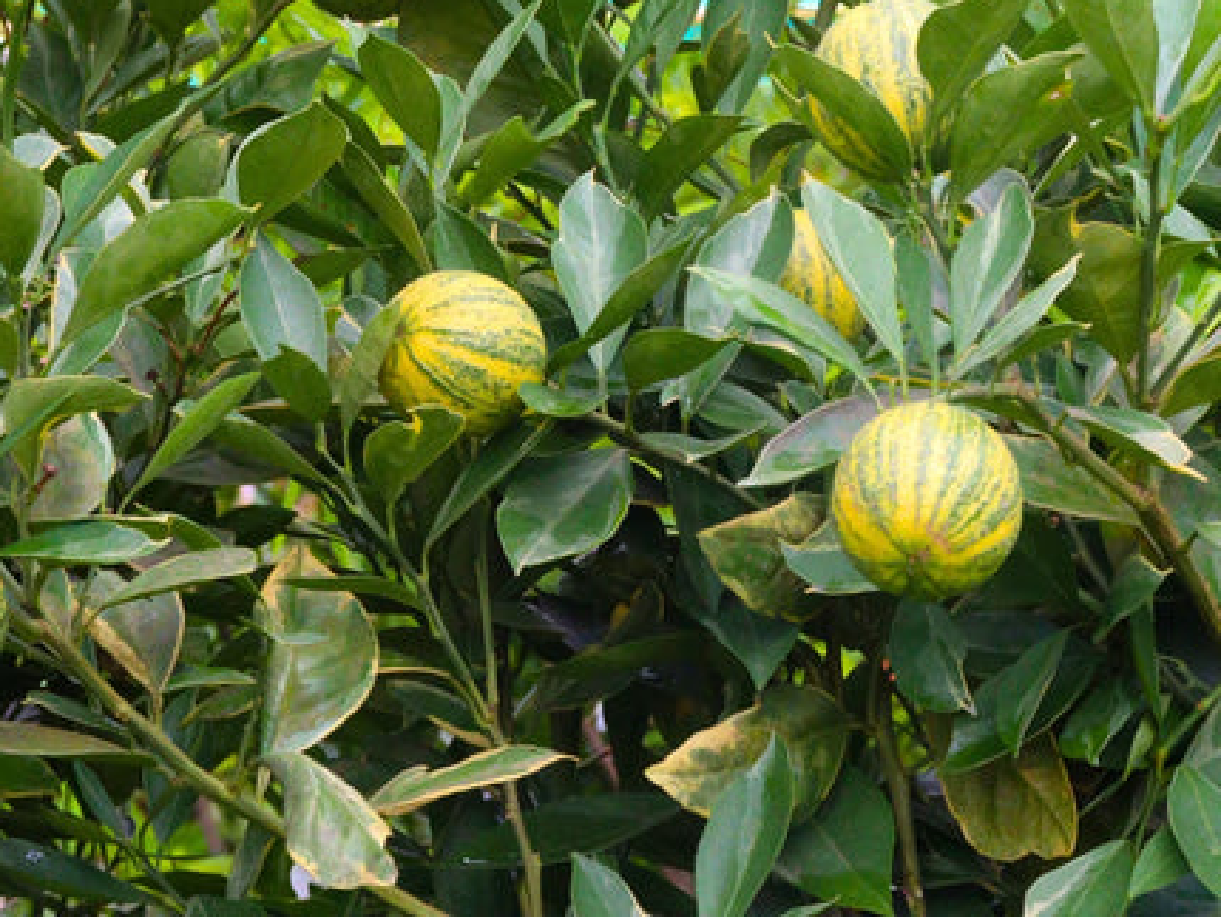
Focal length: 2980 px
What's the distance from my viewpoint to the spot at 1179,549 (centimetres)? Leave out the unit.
103.9
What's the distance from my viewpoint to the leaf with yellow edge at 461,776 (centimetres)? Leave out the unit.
103.6
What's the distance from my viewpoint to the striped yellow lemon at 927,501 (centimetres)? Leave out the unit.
94.6
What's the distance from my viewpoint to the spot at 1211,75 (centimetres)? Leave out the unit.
99.4
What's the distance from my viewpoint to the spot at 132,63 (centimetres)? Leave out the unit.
135.0
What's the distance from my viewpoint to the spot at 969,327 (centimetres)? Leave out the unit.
98.1
